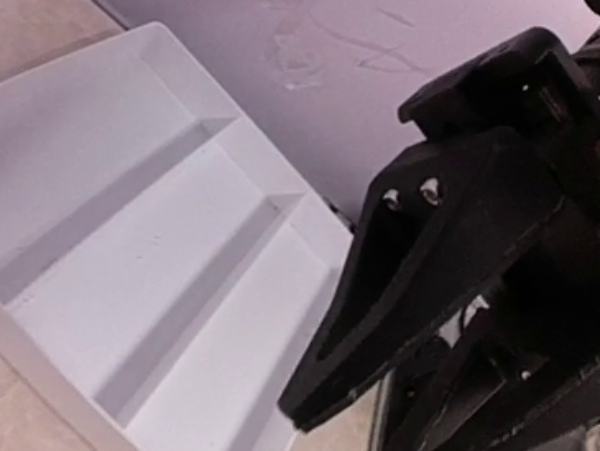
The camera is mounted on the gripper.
- Can you tell me whether pixel column 237, row 303 or pixel column 99, row 226 is closer to the camera?
- Pixel column 99, row 226
- I'd like to know the distance between pixel column 237, row 303 and pixel column 188, row 84. I need it in cm.
- 18.0 centimetres
- the depth at pixel column 270, row 300, in cm?
- 41.5 centimetres
